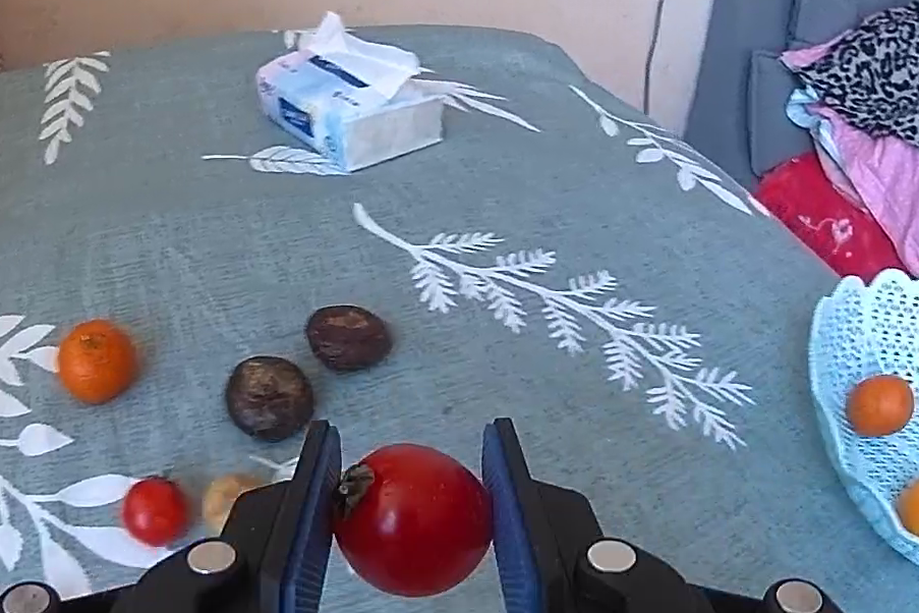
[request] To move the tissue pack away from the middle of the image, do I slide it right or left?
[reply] left
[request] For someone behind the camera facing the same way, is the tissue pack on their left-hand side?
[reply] yes
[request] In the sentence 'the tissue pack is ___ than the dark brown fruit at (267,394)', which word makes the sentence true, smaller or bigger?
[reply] bigger
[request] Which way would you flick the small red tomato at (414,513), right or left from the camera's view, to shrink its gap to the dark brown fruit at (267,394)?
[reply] left
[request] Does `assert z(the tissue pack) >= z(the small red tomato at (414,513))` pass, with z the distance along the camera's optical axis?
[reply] yes
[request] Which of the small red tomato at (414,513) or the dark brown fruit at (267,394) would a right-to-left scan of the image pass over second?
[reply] the dark brown fruit
